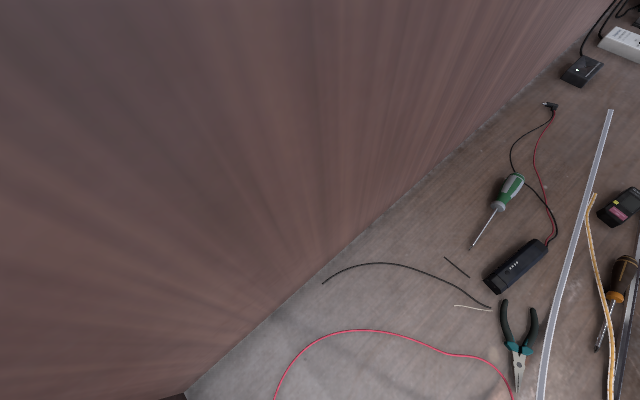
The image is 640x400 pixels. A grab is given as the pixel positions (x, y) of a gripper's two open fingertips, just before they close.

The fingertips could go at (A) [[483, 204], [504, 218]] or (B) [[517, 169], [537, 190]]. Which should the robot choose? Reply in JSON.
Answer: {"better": "A", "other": "misses"}

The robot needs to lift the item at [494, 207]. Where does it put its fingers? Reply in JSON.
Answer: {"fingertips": [[486, 194], [515, 208]]}

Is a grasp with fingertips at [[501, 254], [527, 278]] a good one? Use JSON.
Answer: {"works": true}

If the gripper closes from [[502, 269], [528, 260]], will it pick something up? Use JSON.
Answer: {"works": false, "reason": "too_narrow"}

